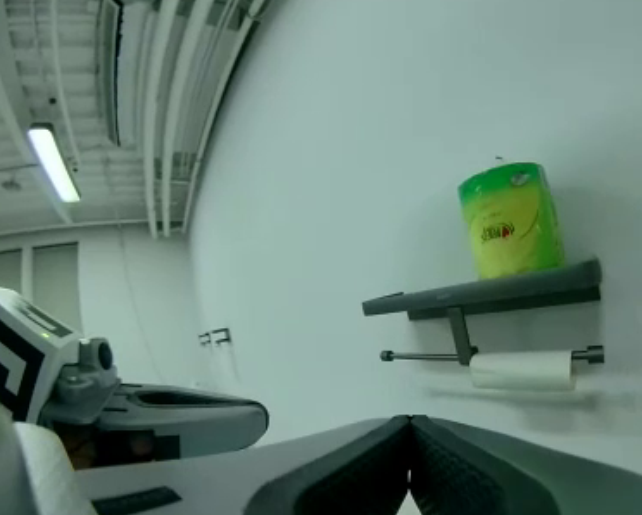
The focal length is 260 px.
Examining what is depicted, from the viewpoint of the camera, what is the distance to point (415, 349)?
1.279ft

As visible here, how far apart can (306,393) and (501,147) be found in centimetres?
80.7

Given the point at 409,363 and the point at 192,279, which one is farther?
the point at 192,279

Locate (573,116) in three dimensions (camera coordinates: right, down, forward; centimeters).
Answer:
(25.3, -16.6, 17.6)

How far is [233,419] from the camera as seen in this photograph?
0.517 feet

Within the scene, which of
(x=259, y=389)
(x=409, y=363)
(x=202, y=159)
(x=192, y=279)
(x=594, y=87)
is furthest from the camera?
(x=192, y=279)

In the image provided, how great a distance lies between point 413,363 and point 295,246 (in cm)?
46.5

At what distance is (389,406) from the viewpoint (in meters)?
0.450

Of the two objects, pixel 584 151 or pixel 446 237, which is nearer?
pixel 584 151

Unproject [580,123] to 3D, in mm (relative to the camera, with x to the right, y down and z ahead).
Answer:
(257, -156, 171)

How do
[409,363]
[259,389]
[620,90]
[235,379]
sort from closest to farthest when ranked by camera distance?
[620,90]
[409,363]
[259,389]
[235,379]

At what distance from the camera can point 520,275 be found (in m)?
0.171

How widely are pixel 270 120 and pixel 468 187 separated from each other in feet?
2.978

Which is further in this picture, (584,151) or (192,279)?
(192,279)

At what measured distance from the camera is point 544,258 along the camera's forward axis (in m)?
0.166

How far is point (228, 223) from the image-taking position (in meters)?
1.479

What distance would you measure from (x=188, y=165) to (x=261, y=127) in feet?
6.613

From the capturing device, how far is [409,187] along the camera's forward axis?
0.389m

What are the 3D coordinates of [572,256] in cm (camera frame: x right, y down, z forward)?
(25.6, -0.7, 18.8)

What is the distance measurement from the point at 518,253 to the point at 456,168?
0.600ft

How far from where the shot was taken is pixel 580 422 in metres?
0.162

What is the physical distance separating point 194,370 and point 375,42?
4.092 metres

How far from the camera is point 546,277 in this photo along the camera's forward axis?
15.0 cm
